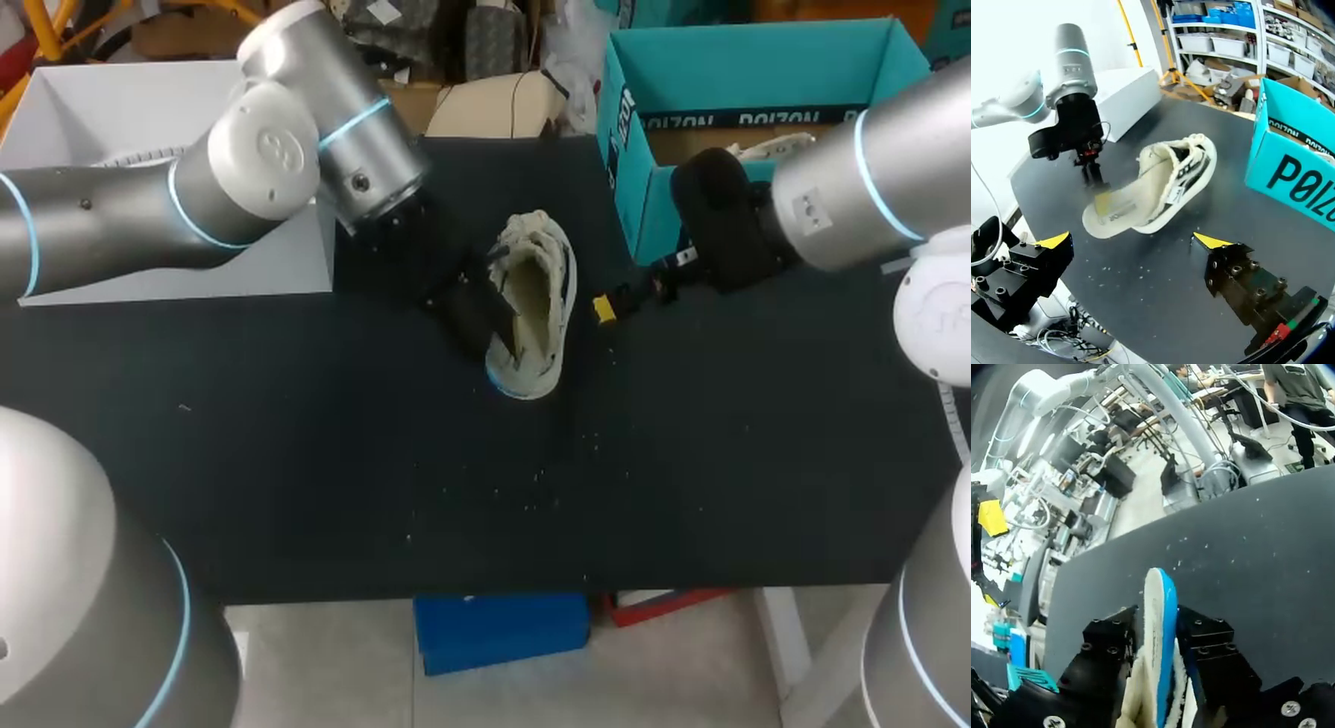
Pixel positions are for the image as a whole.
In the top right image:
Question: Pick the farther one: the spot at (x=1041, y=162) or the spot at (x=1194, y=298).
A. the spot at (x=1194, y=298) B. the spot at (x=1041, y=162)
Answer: B

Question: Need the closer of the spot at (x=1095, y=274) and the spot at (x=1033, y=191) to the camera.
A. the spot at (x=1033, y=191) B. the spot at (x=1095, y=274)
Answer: B

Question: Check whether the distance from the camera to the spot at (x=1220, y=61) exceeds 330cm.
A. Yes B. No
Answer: B

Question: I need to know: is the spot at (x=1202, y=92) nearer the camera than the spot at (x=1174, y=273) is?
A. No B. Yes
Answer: A

